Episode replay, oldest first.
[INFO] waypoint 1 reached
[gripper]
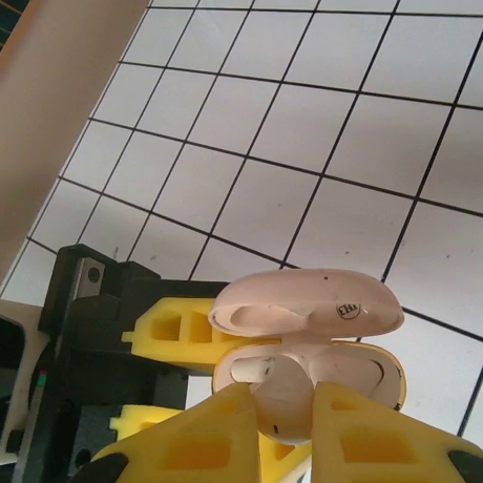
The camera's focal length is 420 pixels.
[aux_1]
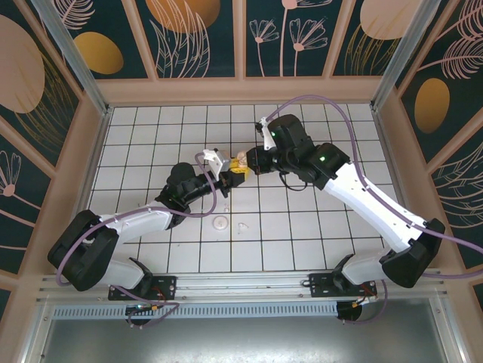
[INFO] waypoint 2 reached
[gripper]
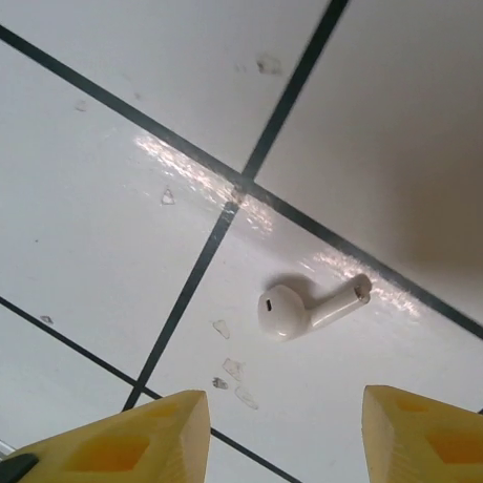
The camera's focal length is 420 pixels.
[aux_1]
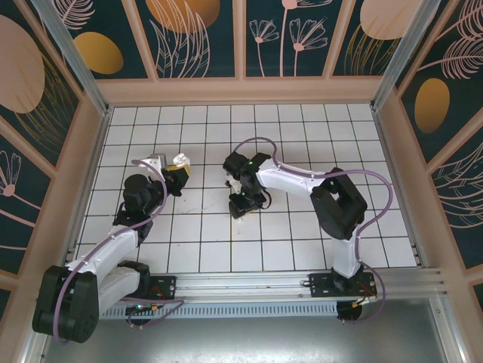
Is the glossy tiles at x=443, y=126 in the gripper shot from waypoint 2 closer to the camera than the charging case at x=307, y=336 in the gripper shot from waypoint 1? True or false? True
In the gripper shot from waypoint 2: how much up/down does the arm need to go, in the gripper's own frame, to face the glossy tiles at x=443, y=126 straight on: Up 0.057 m
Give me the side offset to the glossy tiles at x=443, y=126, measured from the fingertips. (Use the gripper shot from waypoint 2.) Right 0.037 m
